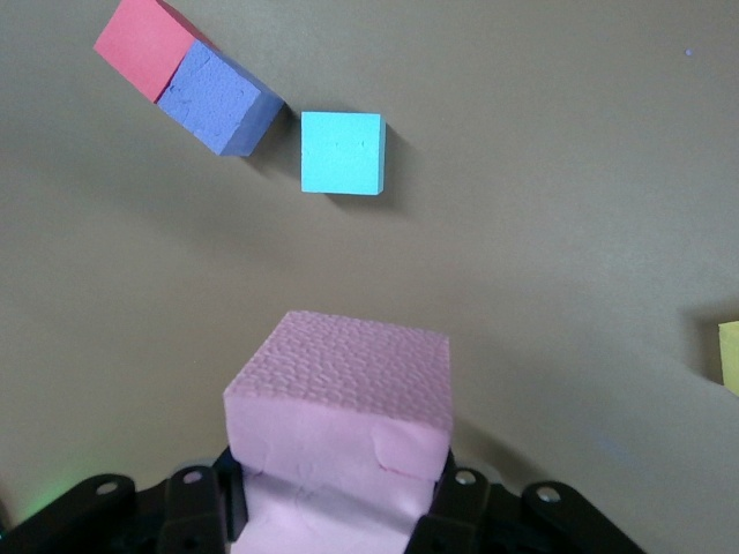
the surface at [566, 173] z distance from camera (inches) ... 15.1
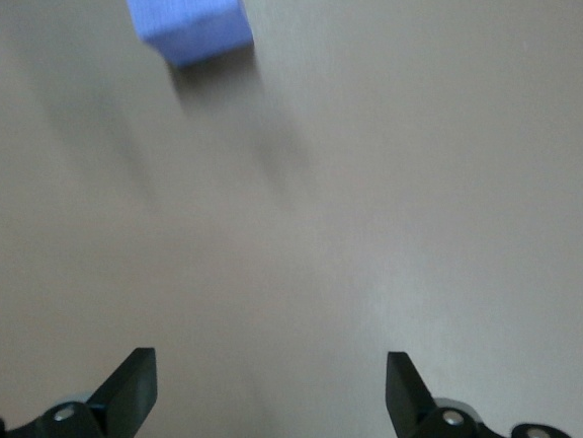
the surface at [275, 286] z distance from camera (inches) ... 11.8
